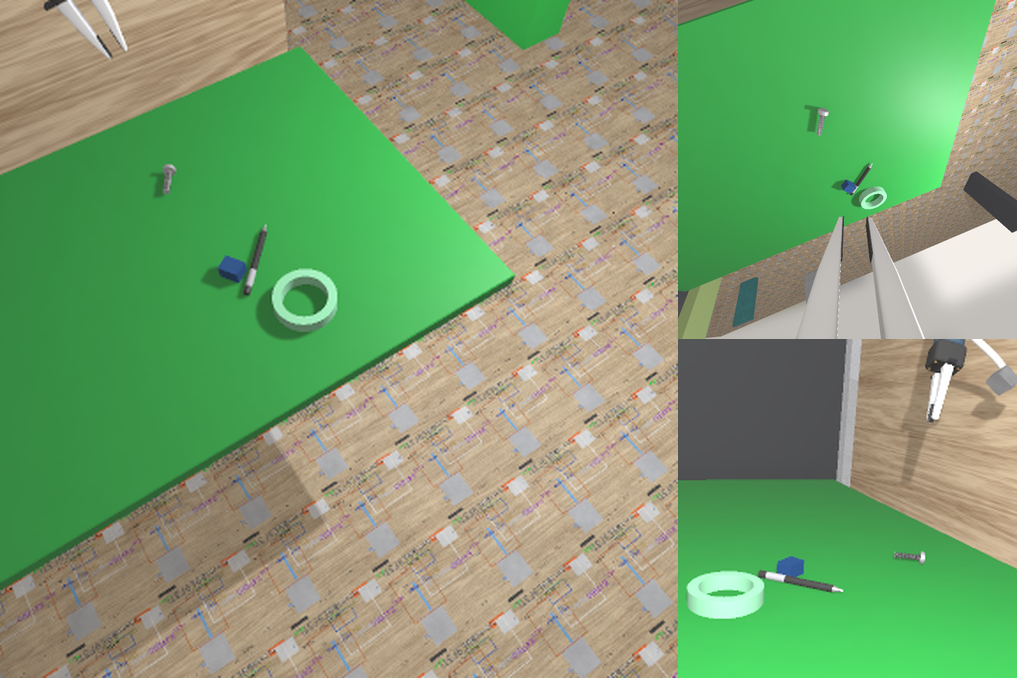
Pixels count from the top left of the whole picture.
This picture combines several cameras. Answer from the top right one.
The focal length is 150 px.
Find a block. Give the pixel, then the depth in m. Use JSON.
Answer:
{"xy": [848, 186], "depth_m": 0.483}

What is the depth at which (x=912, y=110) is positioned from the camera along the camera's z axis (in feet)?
1.304

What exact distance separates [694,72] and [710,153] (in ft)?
0.509

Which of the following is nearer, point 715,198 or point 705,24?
point 705,24

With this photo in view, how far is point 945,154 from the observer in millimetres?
561

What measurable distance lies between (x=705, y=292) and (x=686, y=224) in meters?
0.898

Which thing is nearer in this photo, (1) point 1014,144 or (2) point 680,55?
(2) point 680,55

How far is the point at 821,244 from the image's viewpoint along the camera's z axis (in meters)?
2.238

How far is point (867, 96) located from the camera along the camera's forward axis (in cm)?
34.2

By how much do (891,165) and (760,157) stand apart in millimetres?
388

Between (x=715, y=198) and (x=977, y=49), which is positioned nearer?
(x=977, y=49)

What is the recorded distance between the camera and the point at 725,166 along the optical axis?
1.154 ft

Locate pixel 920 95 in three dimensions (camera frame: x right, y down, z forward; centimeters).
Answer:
(17.9, -18.2, 37.7)

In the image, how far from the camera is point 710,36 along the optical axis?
221 millimetres

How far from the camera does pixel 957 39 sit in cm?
31.8

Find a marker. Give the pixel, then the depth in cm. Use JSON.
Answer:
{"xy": [862, 178], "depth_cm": 49.6}

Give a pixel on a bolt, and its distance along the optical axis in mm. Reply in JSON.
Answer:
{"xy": [821, 120], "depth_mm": 330}

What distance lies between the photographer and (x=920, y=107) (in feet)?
1.309

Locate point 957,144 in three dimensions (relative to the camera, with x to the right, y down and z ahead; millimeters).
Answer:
(1192, -271, 1645)

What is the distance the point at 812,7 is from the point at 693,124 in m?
0.287
